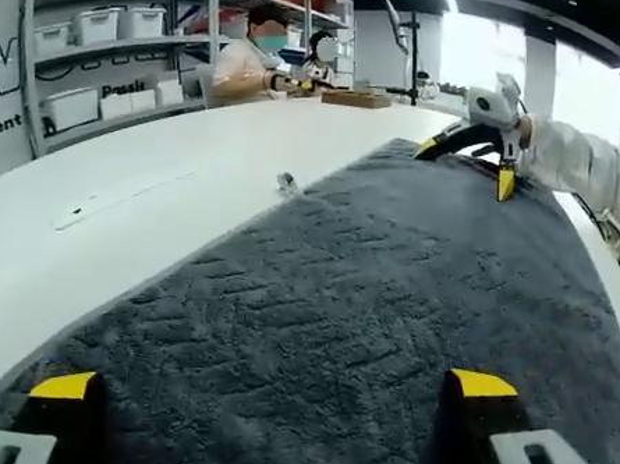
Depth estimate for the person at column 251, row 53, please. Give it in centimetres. 130.4 cm from the camera.
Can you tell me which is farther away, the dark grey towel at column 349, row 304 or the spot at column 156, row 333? The dark grey towel at column 349, row 304 is the more distant one.
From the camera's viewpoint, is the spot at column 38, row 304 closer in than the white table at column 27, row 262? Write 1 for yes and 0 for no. 1
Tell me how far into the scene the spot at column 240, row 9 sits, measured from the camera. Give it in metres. The depth is 2.643 m.
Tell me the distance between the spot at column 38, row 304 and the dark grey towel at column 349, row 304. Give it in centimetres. Somewhere around 19.5 cm.
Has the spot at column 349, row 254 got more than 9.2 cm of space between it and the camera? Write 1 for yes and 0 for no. 1
